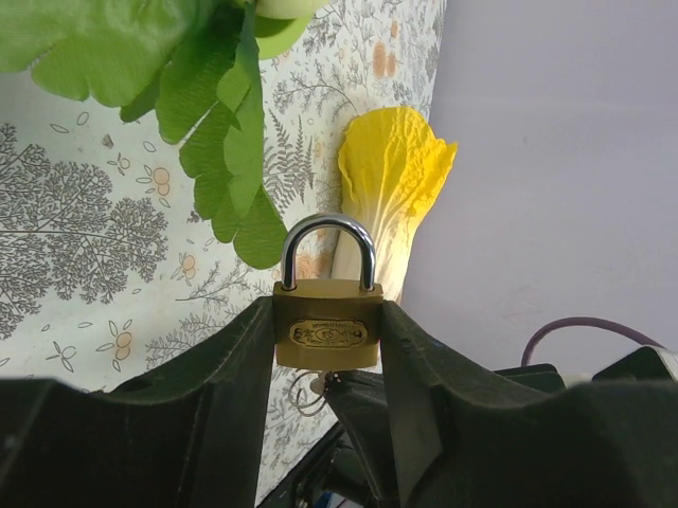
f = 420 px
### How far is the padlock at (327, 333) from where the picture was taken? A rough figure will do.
around 14 cm

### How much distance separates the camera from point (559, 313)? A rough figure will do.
around 68 cm

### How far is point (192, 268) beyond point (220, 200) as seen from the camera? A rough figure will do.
around 13 cm

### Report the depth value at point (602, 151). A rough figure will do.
around 62 cm

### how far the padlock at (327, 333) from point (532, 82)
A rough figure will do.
around 68 cm

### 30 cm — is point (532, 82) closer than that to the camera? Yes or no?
no

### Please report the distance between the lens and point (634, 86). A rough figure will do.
around 60 cm

